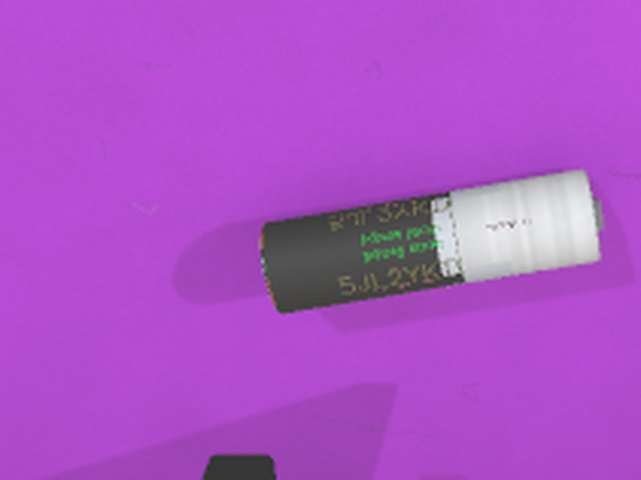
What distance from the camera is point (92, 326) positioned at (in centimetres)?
20.4

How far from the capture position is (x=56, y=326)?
0.205m

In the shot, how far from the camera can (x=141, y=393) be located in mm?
214

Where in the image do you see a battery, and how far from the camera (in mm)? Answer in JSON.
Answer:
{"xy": [432, 241], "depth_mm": 175}

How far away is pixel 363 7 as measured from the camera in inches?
6.52
